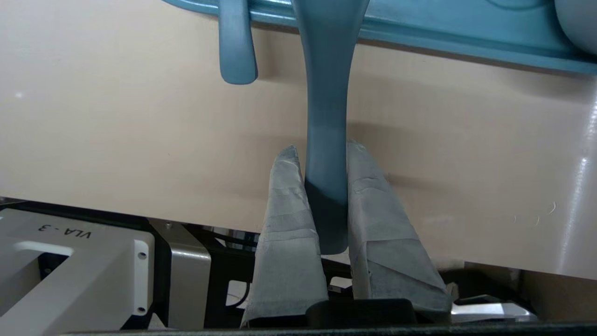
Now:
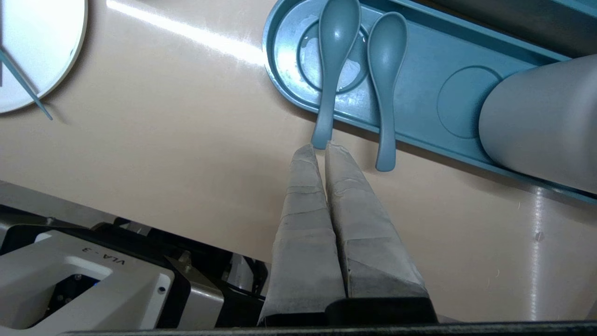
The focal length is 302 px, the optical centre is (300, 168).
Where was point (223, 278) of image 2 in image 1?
[208, 228]
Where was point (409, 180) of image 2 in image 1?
[421, 97]
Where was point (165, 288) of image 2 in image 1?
[145, 253]
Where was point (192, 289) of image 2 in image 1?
[173, 251]
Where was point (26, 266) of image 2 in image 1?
out of view
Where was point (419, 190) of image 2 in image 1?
[437, 110]
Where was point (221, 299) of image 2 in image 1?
[207, 257]
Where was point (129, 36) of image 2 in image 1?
out of view
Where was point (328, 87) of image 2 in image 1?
out of view
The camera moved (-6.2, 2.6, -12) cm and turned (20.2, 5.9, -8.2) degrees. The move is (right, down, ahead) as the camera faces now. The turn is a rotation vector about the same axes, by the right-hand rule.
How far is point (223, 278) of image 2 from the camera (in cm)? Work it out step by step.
In image 1: (208, 228)
Lens distortion: small
Without the rotation = (208, 228) rotated by (-20.2, -5.9, 8.2) degrees = (139, 338)
Parallax in x = 139 − 223 = -84 px
Pixels from centre = 139 − 300 = -161 px
Depth = (focal length × move right − pixels from centre × move ahead) / parallax = (302 × (-6.2) − (-161) × (-12)) / (-84) = (-1872.4 − 1932) / (-84) = -3804.4 / (-84) = 45.3 cm
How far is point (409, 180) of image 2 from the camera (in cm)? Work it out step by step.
In image 1: (421, 97)
Lens distortion: small
Without the rotation = (421, 97) rotated by (-20.2, -5.9, 8.2) degrees = (386, 220)
Parallax in y = 220 − 180 = 40 px
Pixels from centre = 220 − 168 = 52 px
Depth = (focal length × move down − pixels from centre × move ahead) / parallax = (302 × 2.6 − 52 × (-12)) / 40 = (785.2 − (-624)) / 40 = 1409.2 / 40 = 35.2 cm
